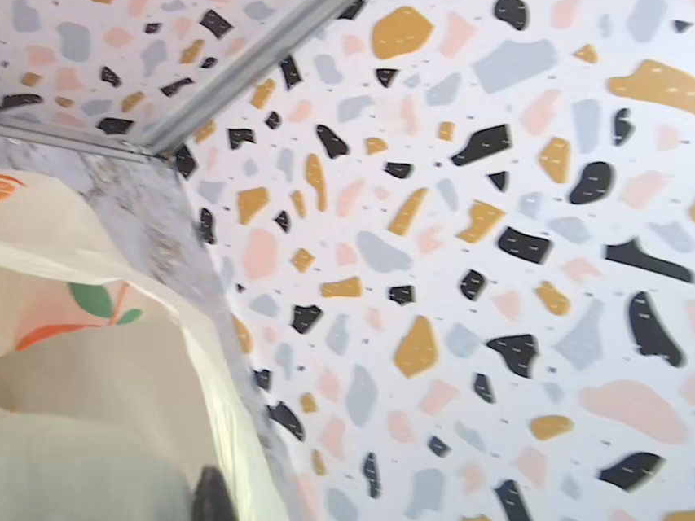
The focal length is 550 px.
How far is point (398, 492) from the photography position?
647 millimetres

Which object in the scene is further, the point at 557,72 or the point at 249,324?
the point at 249,324

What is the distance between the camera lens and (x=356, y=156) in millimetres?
648

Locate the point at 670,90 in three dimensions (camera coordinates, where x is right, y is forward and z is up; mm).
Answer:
(265, 550, 142)

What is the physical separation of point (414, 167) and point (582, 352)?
0.218 metres

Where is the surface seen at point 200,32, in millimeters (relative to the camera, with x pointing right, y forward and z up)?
(-165, 586, 245)

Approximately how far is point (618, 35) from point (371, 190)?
0.258 metres

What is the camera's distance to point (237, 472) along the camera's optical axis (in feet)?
0.502

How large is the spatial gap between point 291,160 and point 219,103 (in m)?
0.125

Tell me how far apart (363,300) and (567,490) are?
23.4 centimetres

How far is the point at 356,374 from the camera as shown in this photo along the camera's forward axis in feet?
2.160

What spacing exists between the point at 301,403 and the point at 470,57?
0.406 metres

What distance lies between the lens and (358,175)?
64.8cm

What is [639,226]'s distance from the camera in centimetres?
56.6

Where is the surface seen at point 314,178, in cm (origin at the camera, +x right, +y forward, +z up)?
(-4.2, 66.7, 9.3)

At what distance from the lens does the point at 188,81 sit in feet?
2.149

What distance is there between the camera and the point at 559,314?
23.20 inches

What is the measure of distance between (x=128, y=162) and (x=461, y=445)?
45.8 centimetres

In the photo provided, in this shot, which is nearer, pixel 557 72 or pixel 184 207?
pixel 557 72

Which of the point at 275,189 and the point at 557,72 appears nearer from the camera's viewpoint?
the point at 557,72

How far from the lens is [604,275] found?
0.576 metres
